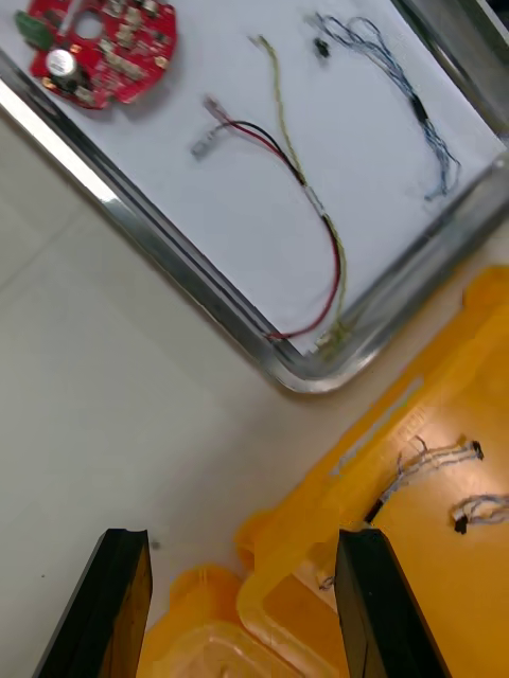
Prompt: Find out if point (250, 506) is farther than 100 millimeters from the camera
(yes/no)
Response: yes

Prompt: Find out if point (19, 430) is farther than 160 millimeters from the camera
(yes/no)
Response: yes

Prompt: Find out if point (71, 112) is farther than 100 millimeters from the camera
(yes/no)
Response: yes

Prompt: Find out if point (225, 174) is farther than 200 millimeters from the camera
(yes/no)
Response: yes

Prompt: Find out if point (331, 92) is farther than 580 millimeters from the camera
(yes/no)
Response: no

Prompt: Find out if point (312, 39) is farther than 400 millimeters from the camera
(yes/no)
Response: no

